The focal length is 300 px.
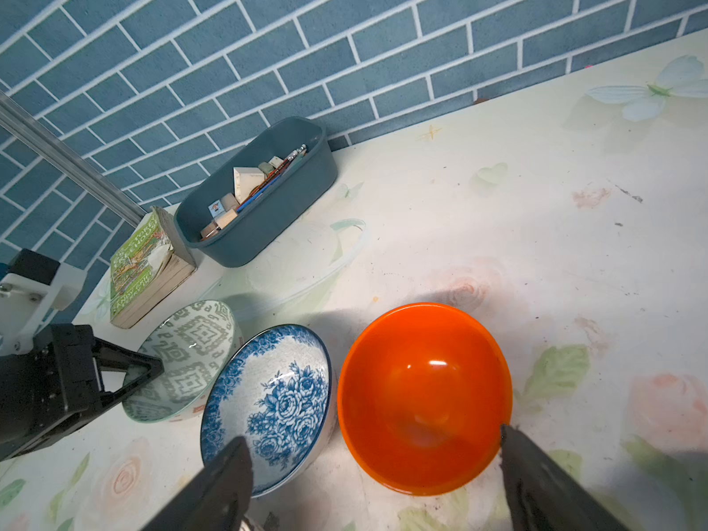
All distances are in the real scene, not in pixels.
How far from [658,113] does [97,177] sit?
0.938 metres

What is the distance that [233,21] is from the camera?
0.437 meters

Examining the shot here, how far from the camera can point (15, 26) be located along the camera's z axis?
18.73 inches

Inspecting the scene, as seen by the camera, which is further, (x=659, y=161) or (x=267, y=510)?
(x=659, y=161)

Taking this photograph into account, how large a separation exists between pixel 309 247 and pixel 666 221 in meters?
0.365

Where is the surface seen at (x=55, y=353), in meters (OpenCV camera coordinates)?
(-0.212, 0.059, 0.222)

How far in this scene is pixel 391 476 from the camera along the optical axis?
0.553ft

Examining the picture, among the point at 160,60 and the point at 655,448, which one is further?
the point at 160,60

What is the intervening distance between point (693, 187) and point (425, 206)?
0.780 ft

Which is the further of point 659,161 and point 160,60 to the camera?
point 160,60

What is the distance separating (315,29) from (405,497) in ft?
1.712

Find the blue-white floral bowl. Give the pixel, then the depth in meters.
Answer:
(271, 404), 0.274 meters

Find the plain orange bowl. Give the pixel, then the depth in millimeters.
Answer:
(423, 395), 224 millimeters

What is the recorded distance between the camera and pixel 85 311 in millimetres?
574

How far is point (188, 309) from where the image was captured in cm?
33.7

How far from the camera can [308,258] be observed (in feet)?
1.299

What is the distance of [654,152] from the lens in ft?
0.921

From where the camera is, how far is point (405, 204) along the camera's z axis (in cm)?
38.2

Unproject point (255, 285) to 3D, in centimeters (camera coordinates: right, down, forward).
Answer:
(-13.2, 2.6, 41.1)
